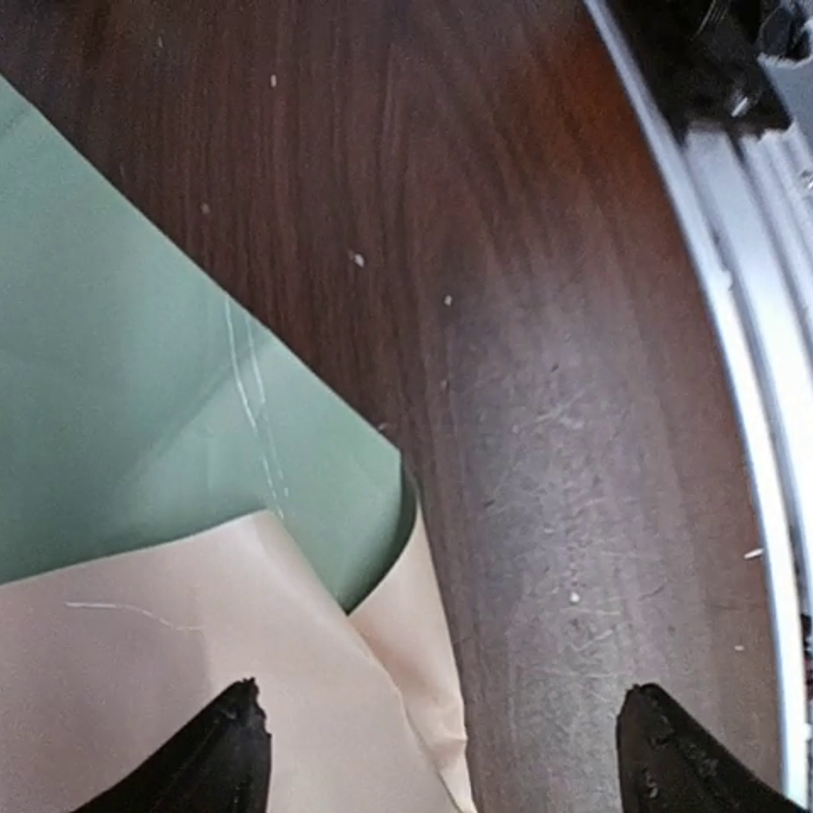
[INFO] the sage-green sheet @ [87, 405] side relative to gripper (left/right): left
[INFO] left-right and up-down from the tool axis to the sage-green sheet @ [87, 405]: 0.114m left, 0.026m up
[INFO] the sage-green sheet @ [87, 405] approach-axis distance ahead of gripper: 0.084m
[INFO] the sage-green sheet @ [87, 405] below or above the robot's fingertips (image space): above
